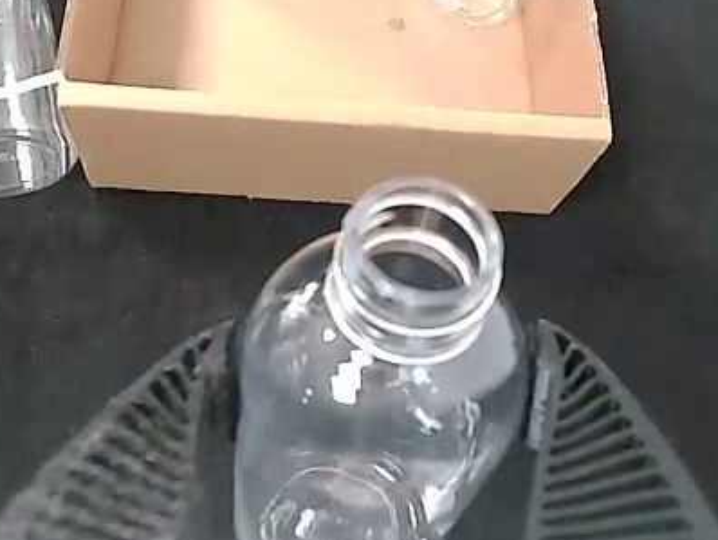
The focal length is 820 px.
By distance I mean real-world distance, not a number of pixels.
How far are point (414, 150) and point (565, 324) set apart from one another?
0.244ft

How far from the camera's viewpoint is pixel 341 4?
0.29m

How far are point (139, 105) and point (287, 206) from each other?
0.210ft

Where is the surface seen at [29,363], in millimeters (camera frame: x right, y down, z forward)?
(-93, 26, 237)

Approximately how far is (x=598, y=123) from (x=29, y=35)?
174 millimetres

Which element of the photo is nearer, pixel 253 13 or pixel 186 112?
pixel 186 112

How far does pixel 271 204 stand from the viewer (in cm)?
26.1

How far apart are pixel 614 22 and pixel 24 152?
0.21 meters

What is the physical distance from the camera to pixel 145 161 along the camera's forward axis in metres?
0.24

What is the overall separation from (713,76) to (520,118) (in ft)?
0.36

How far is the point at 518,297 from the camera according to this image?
0.26m

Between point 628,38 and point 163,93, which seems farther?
point 628,38

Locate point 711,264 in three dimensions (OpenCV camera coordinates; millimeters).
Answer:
(115, -2, 268)

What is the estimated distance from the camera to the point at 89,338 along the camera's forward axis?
241 mm

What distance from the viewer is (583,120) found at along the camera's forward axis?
227mm

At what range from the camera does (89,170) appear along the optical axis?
0.805 feet

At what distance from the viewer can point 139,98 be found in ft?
0.70

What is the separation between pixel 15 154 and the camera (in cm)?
24.3

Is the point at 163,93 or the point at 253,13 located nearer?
the point at 163,93

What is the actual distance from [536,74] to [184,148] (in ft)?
0.41

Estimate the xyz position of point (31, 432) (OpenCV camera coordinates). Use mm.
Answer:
(-90, 45, 232)
